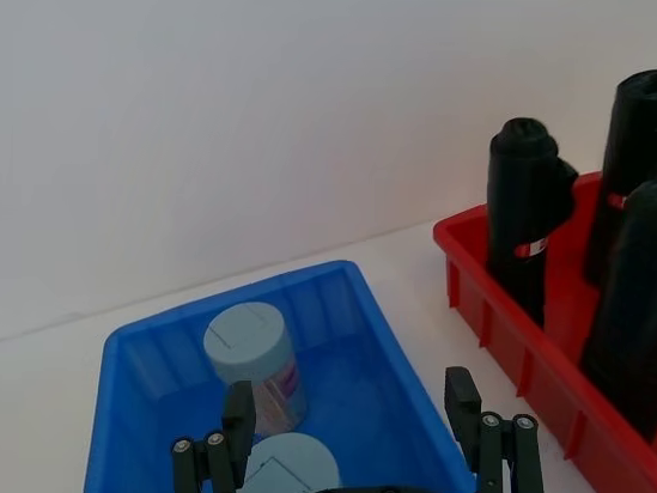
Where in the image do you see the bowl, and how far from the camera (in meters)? I can't tell, because I don't see any bowl.
